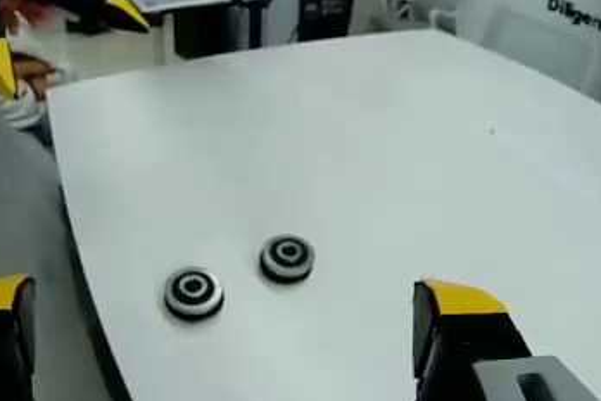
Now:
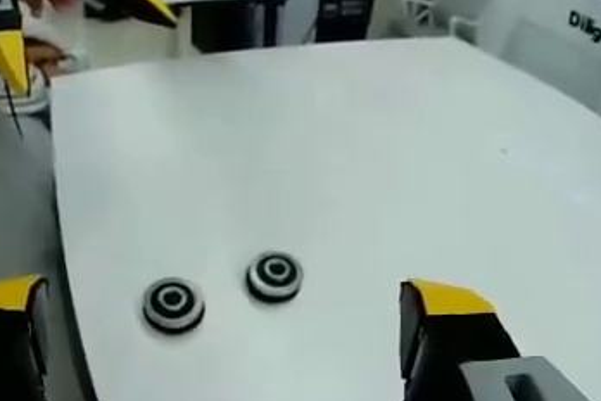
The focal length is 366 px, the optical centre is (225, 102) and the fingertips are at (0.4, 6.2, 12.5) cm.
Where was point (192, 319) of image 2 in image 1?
[212, 306]
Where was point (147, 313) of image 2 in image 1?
[168, 302]
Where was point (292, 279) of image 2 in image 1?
[304, 259]
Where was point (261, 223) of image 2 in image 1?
[267, 212]
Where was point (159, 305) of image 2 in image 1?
[180, 293]
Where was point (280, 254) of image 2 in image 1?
[291, 238]
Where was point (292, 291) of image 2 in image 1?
[305, 271]
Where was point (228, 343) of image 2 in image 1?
[247, 328]
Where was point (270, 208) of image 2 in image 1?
[274, 197]
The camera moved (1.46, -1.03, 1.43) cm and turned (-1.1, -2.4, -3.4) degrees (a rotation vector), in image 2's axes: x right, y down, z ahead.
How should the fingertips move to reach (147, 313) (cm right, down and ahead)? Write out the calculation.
Match in image 1: (168, 302)
Lens distortion: too large to triangulate
Estimated depth ~ 21.6 cm
Right of the camera ~ -5.3 cm
Down from the camera ~ 14.4 cm
From the fingertips = (right, down, depth) - fingertips = (-5.3, 14.4, 21.6) - (0.4, 6.2, 12.5) = (-5.7, 8.2, 9.1) cm
Would closing now pinch that exact spot? no
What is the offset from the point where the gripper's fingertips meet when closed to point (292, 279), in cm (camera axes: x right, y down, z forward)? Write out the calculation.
Match in image 1: (304, 259)
Lens distortion: too large to triangulate
Estimated depth ~ 24.8 cm
Right of the camera ~ 5.0 cm
Down from the camera ~ 13.2 cm
From the fingertips = (right, down, depth) - fingertips = (5.0, 13.2, 24.8) - (0.4, 6.2, 12.5) = (4.6, 7.0, 12.3) cm
Would closing now pinch that exact spot? no
